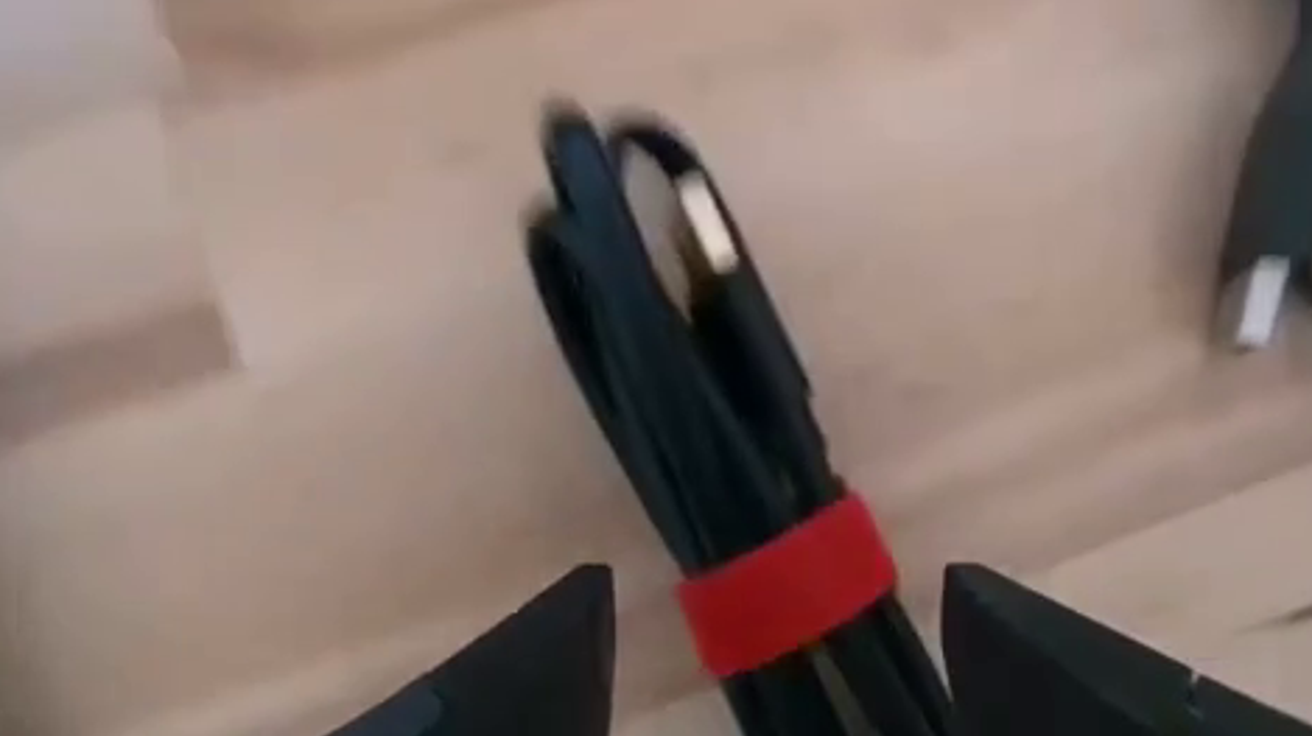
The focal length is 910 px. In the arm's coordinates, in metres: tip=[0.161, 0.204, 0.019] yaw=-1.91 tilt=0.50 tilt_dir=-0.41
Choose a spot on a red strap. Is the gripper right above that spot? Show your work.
Red strap: at (779, 586)
Spot straight below the gripper: (778, 609)
Gap right in the picture ≈ 0.000 m
Gap up in the picture ≈ 0.003 m
Picture right, in the arm's axes = (cos(yaw), sin(yaw)) = (cos(-1.91), sin(-1.91)) = (-0.333, -0.943)
Picture up, in the arm's axes = (-sin(yaw), cos(yaw)) = (0.943, -0.333)
Move = gap right · picture right + gap up · picture up = 0.000 · (-0.333, -0.943) + 0.003 · (0.943, -0.333) = (0.003, -0.001) m
Goal = tip + move = (0.161, 0.204) + (0.003, -0.001) = (0.164, 0.203) m
Distance to move = √(0.003² + (-0.001)²) = 0.003 m
Lined up (within 0.02 m)? 0.003 < 0.02, so yes
